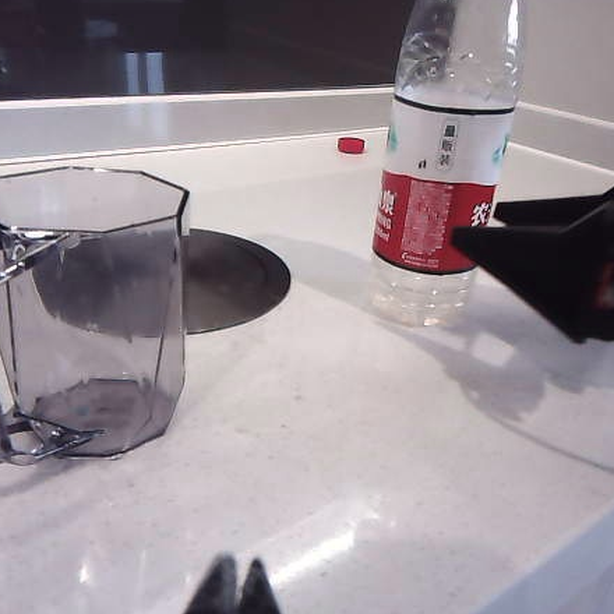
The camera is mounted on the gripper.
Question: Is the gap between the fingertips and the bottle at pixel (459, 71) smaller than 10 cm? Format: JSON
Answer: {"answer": false}

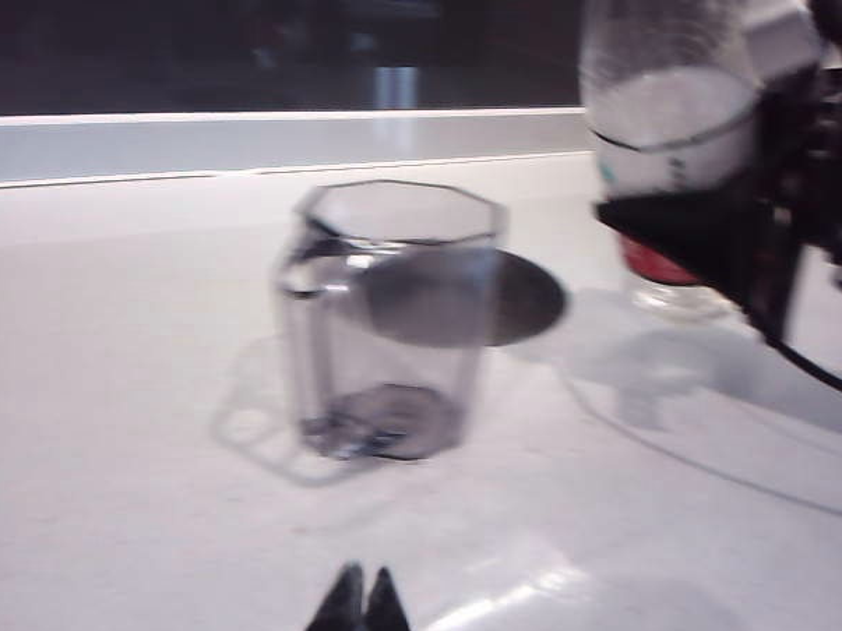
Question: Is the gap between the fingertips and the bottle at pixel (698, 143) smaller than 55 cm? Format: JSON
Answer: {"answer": true}

